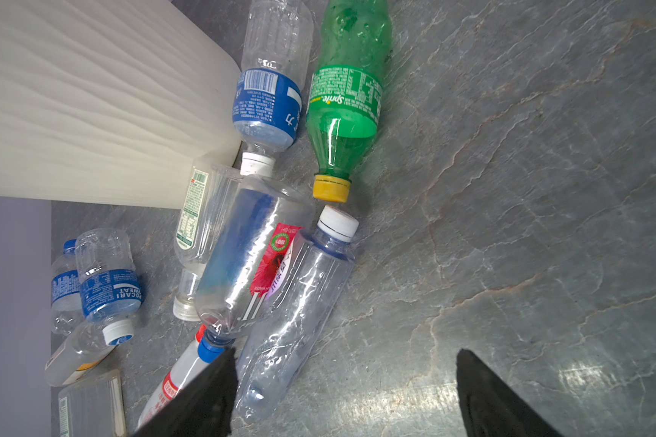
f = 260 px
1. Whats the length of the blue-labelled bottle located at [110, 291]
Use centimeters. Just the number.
16.4
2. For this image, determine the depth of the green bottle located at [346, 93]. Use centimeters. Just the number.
18.9
